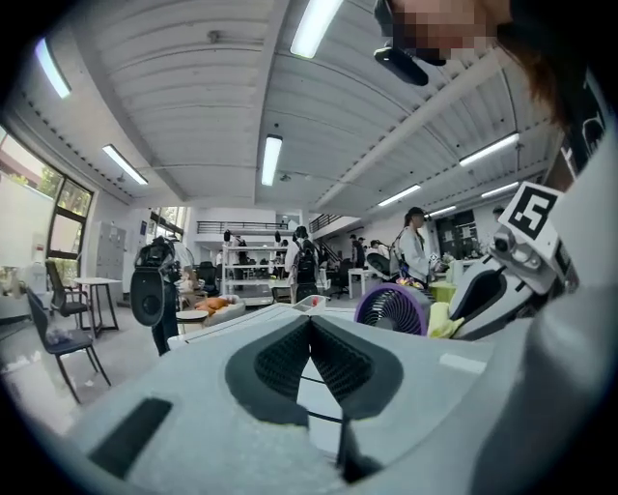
From the viewpoint of this photo, the point at (338,138) is 2.01 m away.
The camera sees the point at (441,225) at a depth of 4.36 m.
Straight-line distance, the point at (441,225) to the point at (357,245): 3.60 m.
Straight-line distance, the point at (304,172) to the point at (404,206): 3.56 m.
The estimated depth of the point at (224,174) from the camera is 2.55 m.
In camera coordinates, the point at (404,206) has a depth of 4.29 m.
